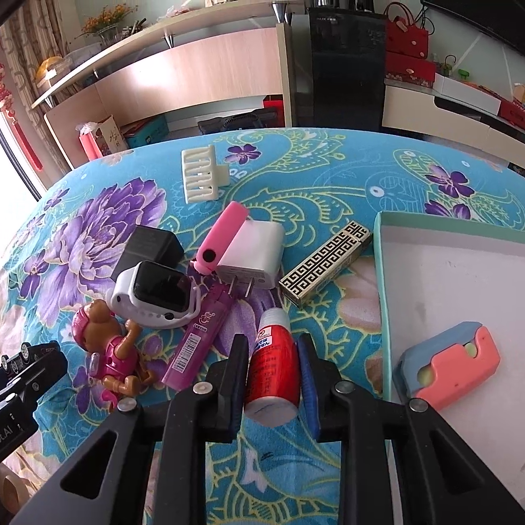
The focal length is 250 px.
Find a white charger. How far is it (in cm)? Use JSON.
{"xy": [251, 259], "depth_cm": 16.0}
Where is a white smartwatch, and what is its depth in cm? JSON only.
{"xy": [157, 296], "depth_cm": 13.4}
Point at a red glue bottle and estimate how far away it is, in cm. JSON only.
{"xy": [271, 402], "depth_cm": 8.7}
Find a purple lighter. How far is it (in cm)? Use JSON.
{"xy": [190, 352], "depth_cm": 14.3}
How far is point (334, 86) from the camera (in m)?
0.83
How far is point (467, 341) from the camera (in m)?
0.11
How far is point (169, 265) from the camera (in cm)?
18.3
